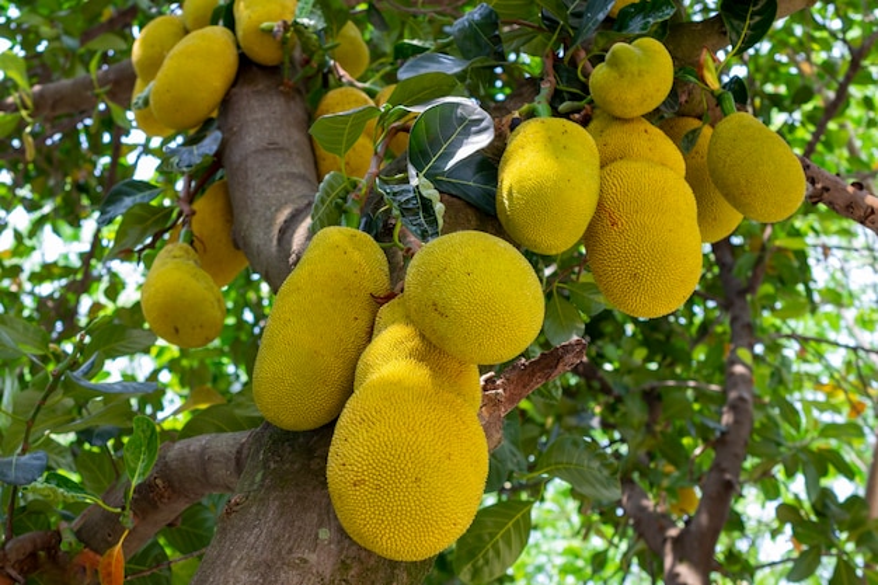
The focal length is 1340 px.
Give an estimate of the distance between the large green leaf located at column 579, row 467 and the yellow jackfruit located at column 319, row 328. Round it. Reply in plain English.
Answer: About 1.1 meters, straight-line.
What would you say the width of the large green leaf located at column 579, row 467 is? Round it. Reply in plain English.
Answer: Just about 0.1 meters.
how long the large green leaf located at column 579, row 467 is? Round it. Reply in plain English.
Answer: 0.2 meters, roughly.
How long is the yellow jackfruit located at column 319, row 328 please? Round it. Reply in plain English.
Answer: Best guess, 0.3 meters.
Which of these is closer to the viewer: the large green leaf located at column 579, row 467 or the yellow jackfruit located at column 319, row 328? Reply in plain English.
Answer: The yellow jackfruit.
